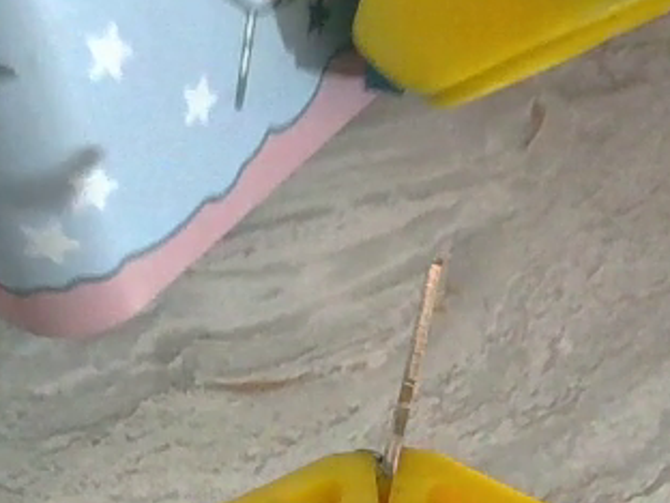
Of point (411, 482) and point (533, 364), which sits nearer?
point (411, 482)

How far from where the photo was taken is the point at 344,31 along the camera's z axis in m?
0.135

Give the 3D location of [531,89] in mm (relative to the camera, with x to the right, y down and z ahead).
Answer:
(68, -56, 287)

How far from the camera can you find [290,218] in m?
0.223

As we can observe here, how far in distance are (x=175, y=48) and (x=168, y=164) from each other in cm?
1.6

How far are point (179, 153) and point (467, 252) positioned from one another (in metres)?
0.143

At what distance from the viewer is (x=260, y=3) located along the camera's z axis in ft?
0.377

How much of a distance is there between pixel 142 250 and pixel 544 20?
6.0 centimetres

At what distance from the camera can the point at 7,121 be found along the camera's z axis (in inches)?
3.61

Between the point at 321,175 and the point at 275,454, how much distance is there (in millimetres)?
78

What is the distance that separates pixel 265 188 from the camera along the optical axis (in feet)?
0.445

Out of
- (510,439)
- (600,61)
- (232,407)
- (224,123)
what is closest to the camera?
(224,123)

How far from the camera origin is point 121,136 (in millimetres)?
101

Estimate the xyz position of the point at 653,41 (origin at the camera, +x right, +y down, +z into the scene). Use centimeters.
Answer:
(13.0, -8.5, 33.2)

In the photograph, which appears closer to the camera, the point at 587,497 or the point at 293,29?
the point at 293,29

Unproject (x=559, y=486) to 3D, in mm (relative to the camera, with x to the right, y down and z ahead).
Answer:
(58, 60, 219)

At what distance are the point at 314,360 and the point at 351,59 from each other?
8.9 cm

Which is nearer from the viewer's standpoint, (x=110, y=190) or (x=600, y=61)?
(x=110, y=190)

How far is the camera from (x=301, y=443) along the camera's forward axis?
0.197 meters

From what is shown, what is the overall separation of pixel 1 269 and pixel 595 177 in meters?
0.217

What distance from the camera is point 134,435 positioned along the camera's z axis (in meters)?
0.183

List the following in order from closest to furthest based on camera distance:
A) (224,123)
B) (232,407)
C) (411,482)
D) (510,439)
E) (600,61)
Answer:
(411,482) < (224,123) < (232,407) < (510,439) < (600,61)

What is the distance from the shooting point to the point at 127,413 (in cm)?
18.4
